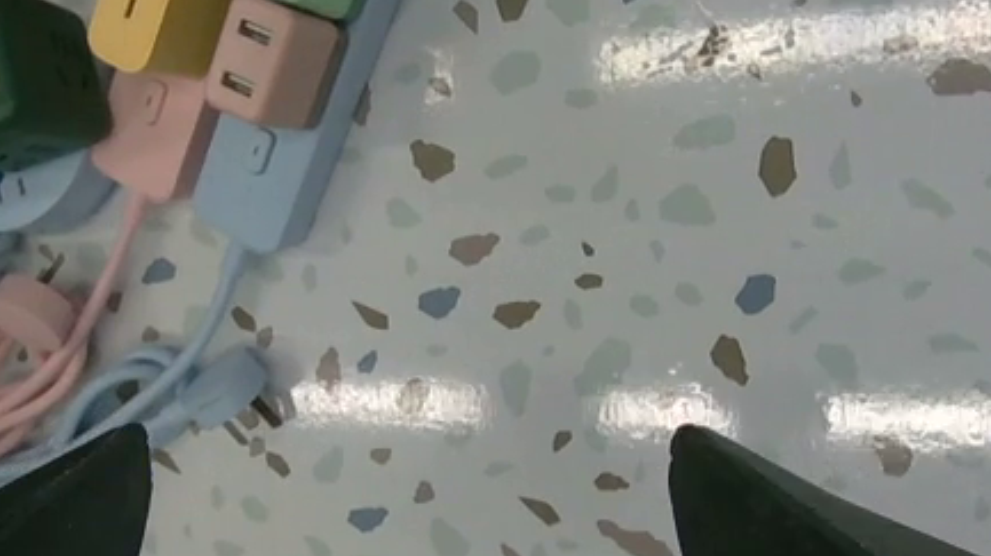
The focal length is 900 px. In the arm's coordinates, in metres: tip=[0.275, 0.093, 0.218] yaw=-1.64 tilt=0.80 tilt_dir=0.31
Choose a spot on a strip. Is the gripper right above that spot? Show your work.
Strip: at (266, 179)
Where the gripper would land: (611, 306)
Error right in the picture ≈ -0.132 m
Error up in the picture ≈ 0.048 m
Picture right, in the arm's axes = (cos(yaw), sin(yaw)) = (cos(-1.64), sin(-1.64)) = (-0.069, -0.998)
Picture up, in the arm's axes = (-sin(yaw), cos(yaw)) = (0.998, -0.069)
Move = error right * picture right + error up * picture up = -0.132 * (-0.069, -0.998) + 0.048 * (0.998, -0.069) = (0.057, 0.128) m
Goal = tip + move = (0.275, 0.093) + (0.057, 0.128) = (0.332, 0.221) m
Distance to move = sqrt(0.057^2 + 0.128^2) = 0.140 m
Lined up (within 0.02 m)? 0.140 >= 0.02, so no
